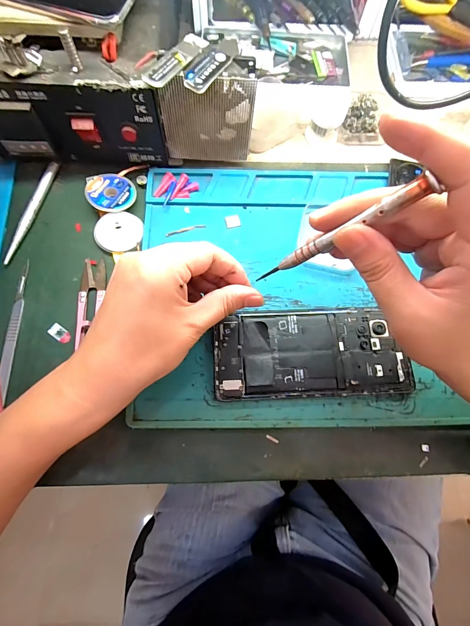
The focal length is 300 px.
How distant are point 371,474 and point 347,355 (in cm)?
9.1

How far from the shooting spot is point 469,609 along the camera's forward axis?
2.731ft

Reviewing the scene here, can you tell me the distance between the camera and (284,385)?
0.795 ft

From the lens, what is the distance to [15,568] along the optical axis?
0.790 meters

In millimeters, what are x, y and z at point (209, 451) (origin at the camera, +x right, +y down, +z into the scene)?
(-20, 108, 235)

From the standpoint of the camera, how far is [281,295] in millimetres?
274

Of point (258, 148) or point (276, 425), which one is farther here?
point (258, 148)

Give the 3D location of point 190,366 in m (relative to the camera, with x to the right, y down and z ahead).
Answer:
(-0.037, 0.045, 0.253)

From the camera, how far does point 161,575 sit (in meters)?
0.370

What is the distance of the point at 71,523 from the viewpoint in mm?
860

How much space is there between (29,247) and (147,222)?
11.1 centimetres

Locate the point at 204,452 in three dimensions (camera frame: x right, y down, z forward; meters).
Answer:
(-0.024, 0.109, 0.234)

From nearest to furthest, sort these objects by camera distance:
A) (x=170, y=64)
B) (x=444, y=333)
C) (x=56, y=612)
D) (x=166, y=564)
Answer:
(x=444, y=333), (x=170, y=64), (x=166, y=564), (x=56, y=612)

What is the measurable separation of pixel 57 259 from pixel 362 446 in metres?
0.310

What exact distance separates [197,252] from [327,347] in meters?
0.137

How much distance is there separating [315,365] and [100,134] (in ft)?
0.906

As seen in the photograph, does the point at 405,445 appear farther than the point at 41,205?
No

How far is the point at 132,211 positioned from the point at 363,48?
0.359 m

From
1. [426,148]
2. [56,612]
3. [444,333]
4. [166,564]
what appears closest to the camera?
[426,148]

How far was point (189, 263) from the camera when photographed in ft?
0.598

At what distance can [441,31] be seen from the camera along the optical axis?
0.364 meters

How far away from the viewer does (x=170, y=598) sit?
36.2 cm

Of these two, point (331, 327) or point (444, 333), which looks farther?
point (331, 327)
